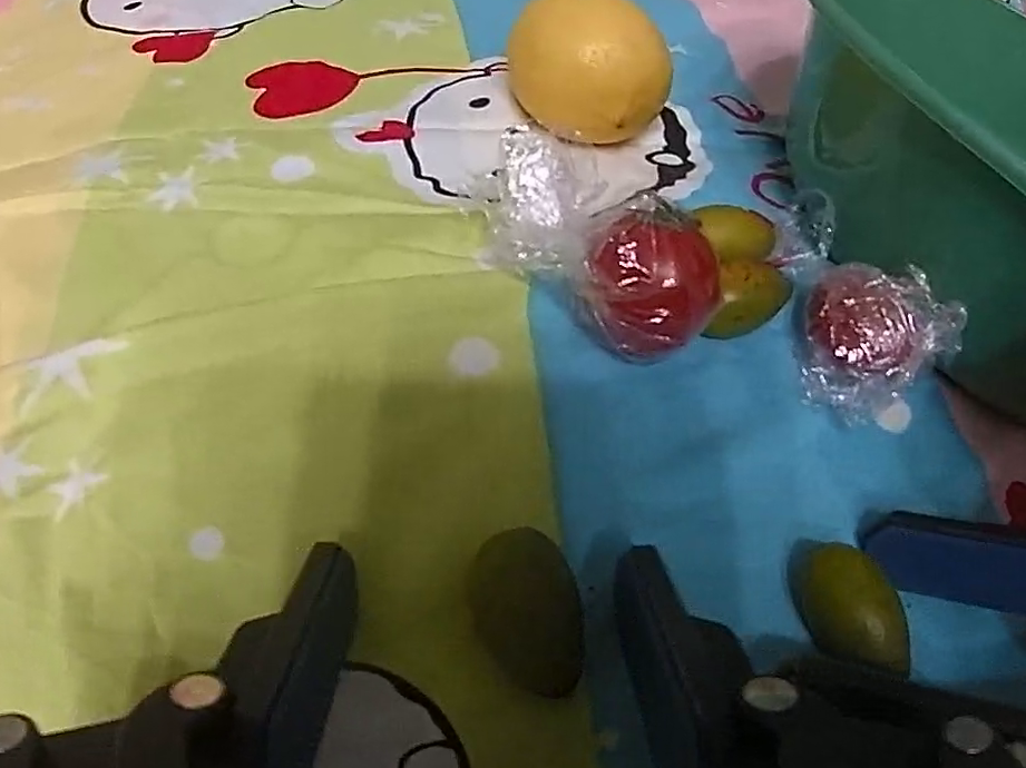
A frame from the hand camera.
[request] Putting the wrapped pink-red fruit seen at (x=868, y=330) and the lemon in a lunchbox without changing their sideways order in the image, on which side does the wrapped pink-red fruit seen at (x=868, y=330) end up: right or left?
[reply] right
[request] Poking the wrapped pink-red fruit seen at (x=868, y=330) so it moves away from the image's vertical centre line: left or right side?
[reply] left
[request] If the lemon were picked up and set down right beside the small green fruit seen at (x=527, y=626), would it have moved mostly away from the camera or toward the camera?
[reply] toward the camera
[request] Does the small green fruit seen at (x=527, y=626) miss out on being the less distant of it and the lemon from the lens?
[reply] no
